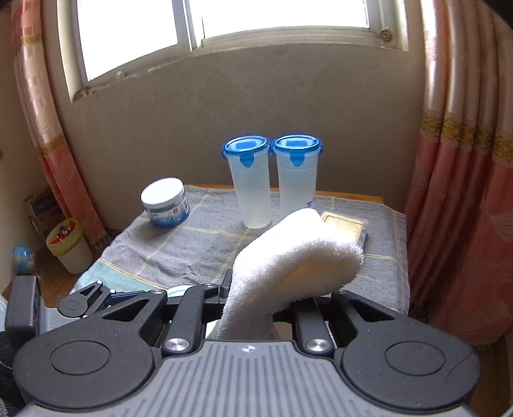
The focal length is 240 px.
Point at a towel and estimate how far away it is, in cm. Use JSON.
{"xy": [295, 266], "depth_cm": 7.9}
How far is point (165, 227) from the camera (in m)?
0.510
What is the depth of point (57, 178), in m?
1.035
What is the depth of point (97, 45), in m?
0.764
